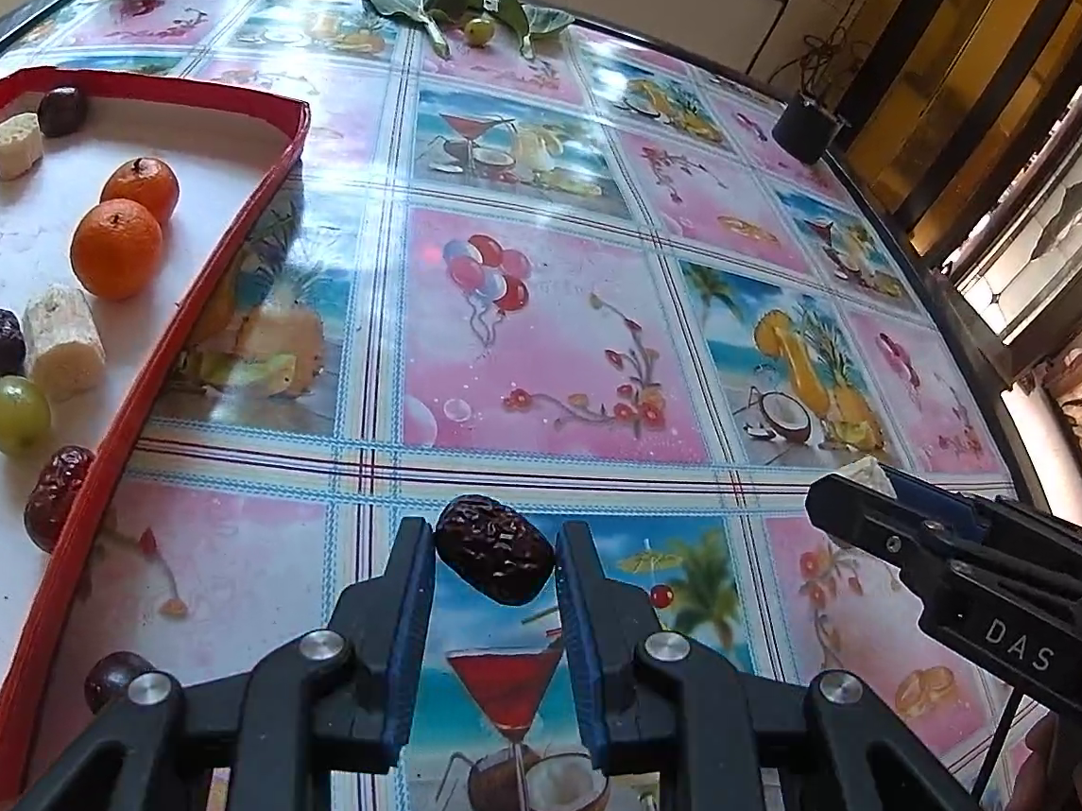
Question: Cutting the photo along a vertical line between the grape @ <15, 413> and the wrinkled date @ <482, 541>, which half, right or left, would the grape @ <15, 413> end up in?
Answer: Left

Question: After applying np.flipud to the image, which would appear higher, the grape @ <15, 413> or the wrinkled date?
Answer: The wrinkled date

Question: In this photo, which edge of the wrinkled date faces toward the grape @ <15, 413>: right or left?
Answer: Left

